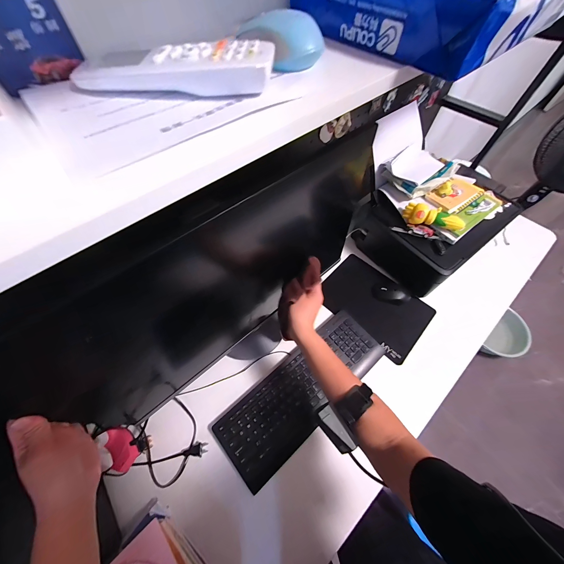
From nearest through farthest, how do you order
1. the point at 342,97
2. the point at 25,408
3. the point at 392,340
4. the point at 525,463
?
the point at 342,97 < the point at 25,408 < the point at 392,340 < the point at 525,463

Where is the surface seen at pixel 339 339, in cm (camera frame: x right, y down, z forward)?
(14.7, 14.6, 60.8)

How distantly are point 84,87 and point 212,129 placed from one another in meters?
0.115

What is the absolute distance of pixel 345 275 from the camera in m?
0.708

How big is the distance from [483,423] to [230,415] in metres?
1.379

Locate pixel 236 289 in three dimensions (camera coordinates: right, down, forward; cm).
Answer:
(-12.7, 2.2, 66.5)

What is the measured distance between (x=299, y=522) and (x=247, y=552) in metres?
0.105

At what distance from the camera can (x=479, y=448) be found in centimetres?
117.8

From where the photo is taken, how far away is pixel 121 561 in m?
0.374

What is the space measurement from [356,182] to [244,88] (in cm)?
55.2

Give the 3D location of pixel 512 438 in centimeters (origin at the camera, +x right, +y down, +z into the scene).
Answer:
(113.3, 77.1, 117.0)

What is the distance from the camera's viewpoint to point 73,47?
20.0 cm

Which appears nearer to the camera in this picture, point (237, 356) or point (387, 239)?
point (237, 356)

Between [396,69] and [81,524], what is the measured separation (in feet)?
1.837

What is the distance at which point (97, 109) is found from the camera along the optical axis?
0.189m

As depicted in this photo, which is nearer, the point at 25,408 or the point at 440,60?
the point at 440,60

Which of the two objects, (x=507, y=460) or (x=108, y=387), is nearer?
(x=108, y=387)

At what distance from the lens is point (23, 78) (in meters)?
0.193

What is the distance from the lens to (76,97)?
7.71 inches

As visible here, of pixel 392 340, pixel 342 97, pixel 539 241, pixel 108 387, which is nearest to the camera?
pixel 342 97

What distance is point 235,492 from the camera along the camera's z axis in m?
0.476

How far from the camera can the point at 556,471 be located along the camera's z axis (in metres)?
1.071

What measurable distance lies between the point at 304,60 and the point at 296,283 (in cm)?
31.8
